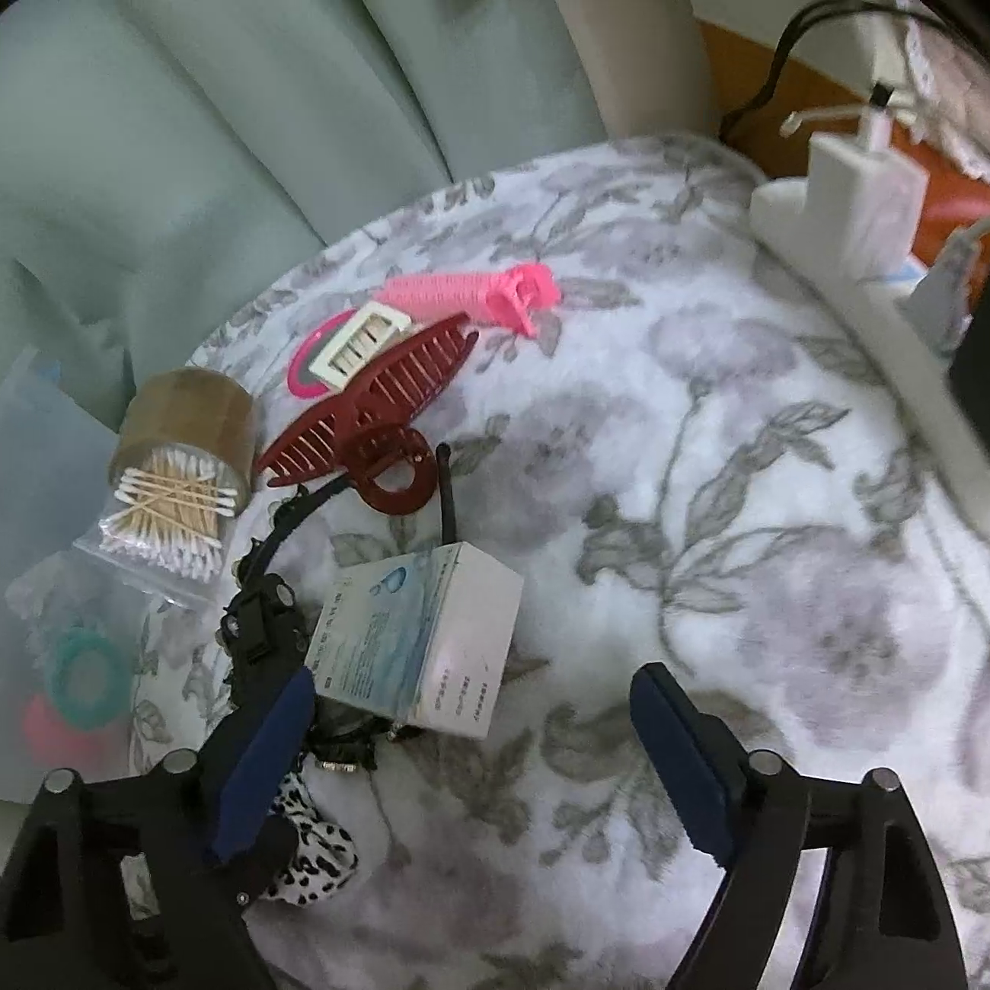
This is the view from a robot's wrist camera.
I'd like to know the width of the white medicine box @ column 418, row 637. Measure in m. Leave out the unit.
0.04
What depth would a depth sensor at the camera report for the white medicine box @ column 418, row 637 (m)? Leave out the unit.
0.11
